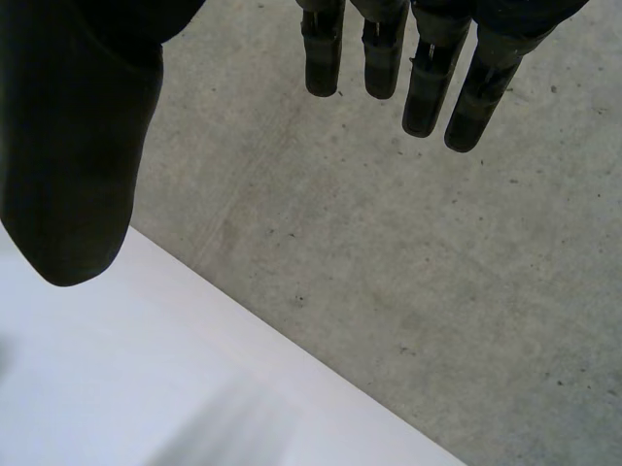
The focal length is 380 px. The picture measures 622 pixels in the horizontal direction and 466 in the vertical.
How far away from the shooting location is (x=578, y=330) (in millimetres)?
611

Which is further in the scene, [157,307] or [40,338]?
[157,307]

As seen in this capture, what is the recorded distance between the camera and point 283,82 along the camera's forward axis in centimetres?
68.8

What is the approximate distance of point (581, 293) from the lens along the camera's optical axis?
606mm

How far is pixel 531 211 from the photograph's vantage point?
0.614m

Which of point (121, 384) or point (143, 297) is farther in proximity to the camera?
point (143, 297)

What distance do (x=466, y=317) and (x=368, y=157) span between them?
1.049 feet

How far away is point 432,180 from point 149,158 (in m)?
0.540

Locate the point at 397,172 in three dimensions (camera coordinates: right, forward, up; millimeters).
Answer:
(153, 656, 98)

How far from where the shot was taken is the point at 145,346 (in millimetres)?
490

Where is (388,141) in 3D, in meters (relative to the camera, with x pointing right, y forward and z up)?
(0.138, 0.656, 0.152)

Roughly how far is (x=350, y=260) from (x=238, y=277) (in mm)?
216

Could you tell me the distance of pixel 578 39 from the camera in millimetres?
584

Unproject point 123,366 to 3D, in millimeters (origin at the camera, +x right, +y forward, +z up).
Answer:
(-213, 442, -159)

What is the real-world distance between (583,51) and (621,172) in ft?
0.639

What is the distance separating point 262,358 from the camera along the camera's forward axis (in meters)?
0.611

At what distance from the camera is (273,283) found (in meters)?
0.717

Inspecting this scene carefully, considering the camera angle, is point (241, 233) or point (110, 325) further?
point (241, 233)

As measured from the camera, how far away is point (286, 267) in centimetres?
71.0

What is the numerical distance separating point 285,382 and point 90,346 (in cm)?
28.2

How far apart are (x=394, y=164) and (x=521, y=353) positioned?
38.1cm
